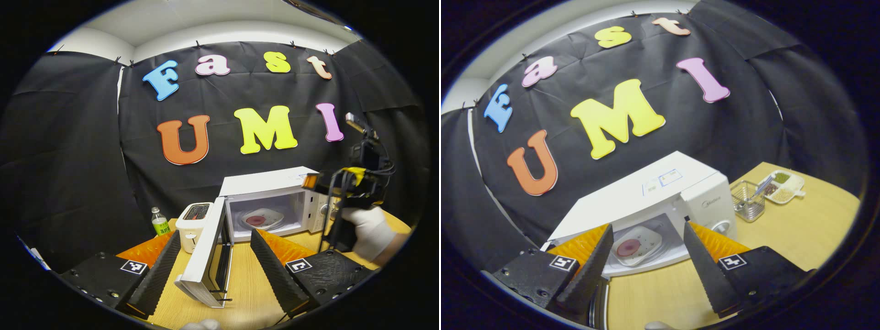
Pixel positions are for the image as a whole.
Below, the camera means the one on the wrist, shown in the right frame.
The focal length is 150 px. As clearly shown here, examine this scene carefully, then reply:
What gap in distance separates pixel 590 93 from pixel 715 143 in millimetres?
624

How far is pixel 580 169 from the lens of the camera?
548 millimetres

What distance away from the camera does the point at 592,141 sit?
0.558 meters

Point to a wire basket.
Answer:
[748, 200]

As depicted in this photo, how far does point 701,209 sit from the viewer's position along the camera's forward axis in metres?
0.223

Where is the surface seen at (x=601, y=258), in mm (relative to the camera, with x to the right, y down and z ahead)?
(-45, 87, 88)

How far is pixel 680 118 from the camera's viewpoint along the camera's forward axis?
1.975 feet

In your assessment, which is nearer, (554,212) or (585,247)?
(585,247)

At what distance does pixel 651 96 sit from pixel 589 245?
0.634 m

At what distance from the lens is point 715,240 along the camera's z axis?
10.3cm

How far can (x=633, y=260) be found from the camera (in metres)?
0.314

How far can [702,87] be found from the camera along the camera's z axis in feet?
1.917

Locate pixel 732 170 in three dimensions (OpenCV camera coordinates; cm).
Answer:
(36.9, 2.8, 68.2)

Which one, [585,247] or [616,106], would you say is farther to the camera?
[616,106]

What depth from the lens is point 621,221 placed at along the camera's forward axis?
0.229 meters

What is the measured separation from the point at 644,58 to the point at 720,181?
0.699 m

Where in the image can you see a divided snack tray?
(783, 185)

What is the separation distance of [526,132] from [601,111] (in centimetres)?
37.3

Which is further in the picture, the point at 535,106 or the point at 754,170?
the point at 754,170
